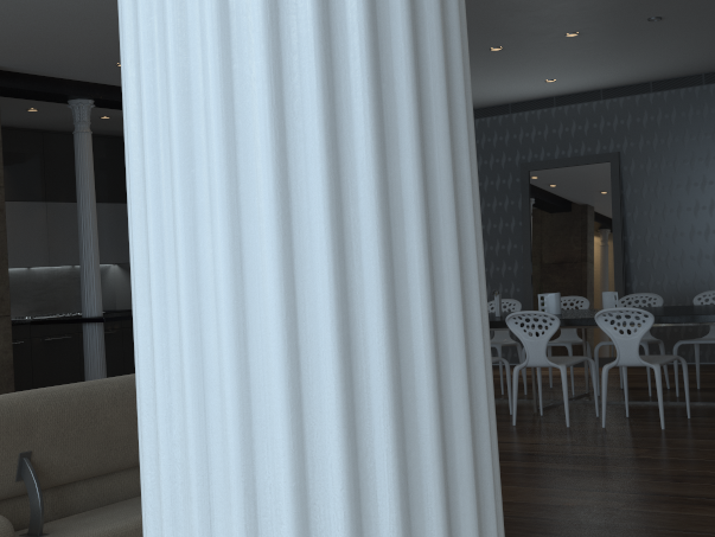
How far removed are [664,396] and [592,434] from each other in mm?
1789

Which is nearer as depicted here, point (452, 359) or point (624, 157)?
point (452, 359)

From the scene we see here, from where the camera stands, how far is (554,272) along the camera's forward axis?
1148cm

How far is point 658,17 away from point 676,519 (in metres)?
4.55

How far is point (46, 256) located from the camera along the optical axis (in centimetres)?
1204

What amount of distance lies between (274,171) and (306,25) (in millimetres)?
64

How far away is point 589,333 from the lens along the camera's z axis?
11186mm

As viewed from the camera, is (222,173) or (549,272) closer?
(222,173)

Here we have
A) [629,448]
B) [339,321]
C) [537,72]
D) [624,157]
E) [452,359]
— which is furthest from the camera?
[624,157]

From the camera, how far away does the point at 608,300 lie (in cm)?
822

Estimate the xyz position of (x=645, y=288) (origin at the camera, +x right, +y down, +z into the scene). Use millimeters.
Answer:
(3059, 218, 10970)

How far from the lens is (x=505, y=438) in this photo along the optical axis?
23.3 ft

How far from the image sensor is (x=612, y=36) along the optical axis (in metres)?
8.49

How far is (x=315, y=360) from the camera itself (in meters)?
0.45

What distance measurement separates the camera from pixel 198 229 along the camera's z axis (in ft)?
1.51

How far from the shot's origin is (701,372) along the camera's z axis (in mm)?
9893

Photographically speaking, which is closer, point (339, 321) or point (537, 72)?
point (339, 321)

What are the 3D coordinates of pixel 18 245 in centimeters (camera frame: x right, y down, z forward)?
(-365, -25, 1177)

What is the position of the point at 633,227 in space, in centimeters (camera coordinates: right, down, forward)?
(295, -44, 1102)

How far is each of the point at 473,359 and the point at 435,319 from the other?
4 centimetres

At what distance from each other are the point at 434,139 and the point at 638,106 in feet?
36.1

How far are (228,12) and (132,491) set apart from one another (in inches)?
112

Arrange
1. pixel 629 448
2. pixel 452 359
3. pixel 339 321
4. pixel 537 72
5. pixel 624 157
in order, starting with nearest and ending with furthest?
pixel 339 321 < pixel 452 359 < pixel 629 448 < pixel 537 72 < pixel 624 157
